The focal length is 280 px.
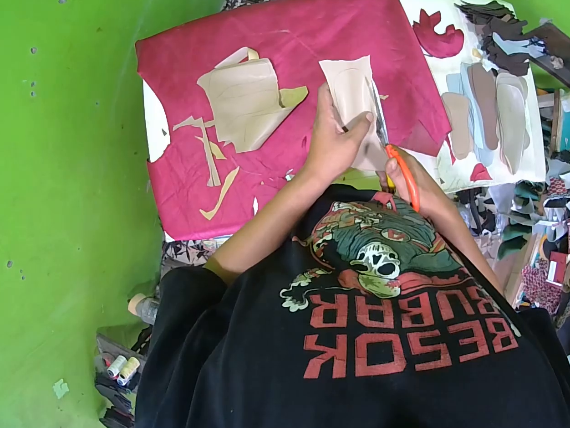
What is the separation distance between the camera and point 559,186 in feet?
2.15

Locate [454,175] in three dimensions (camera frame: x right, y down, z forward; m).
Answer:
(0.450, -0.098, 0.645)

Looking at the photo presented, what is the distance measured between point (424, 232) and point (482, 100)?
56.4 centimetres

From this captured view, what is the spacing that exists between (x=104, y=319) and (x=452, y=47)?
5.359ft

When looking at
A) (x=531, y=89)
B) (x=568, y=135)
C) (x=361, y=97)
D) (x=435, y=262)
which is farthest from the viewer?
(x=568, y=135)

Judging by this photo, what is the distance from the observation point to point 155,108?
68.0cm

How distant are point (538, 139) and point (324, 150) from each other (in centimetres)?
75.7

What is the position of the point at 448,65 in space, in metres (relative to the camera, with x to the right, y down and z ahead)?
(0.430, -0.398, 0.580)

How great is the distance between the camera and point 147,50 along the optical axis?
65.1cm

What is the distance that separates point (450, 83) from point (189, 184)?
75.6 centimetres

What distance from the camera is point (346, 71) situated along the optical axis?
351 millimetres

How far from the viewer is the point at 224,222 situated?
736 mm

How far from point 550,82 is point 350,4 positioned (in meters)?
1.50

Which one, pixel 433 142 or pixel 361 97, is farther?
pixel 433 142

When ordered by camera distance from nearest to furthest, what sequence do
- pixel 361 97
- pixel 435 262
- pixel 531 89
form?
pixel 435 262, pixel 361 97, pixel 531 89

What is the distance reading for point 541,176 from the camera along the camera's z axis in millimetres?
597

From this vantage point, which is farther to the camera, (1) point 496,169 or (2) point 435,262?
(1) point 496,169

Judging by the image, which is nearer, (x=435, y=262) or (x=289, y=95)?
(x=435, y=262)

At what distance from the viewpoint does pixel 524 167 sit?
0.60 meters

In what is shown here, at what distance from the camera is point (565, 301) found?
79.4 centimetres

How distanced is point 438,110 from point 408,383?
2.064ft

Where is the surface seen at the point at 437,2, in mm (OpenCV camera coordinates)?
(418, -611, 544)

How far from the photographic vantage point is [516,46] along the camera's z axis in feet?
1.58
